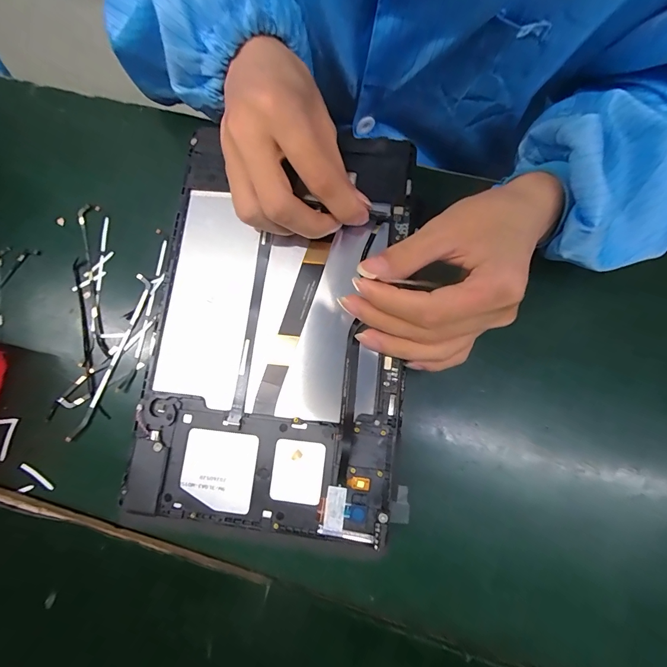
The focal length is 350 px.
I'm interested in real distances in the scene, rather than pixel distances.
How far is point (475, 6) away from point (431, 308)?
0.663ft

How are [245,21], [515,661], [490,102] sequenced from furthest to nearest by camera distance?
[490,102] → [515,661] → [245,21]

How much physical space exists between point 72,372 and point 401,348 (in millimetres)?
279

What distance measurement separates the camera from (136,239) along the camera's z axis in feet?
1.038

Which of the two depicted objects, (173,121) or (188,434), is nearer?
(188,434)

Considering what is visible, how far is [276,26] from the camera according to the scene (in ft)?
0.667

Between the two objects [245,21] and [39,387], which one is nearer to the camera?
[245,21]

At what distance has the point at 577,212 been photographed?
0.662 ft

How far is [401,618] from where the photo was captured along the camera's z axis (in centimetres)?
24.5

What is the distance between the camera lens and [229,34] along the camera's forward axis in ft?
0.644

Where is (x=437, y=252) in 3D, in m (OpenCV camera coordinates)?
(0.055, -0.043, 0.186)

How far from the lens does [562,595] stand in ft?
0.814

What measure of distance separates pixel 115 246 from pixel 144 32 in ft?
0.543

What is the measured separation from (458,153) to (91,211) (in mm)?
356

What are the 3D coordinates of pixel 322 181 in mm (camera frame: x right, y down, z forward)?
(-6, -79, 182)

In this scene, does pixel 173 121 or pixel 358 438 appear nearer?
pixel 358 438

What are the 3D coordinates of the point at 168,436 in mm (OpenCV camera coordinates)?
(-94, 59, 204)

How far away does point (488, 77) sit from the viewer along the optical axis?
0.265 m

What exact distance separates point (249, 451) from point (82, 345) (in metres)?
0.201

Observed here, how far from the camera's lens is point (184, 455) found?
0.203 m

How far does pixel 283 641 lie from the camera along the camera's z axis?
9.67 inches

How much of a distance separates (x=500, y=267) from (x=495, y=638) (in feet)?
0.832

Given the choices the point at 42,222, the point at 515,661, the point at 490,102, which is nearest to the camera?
the point at 515,661
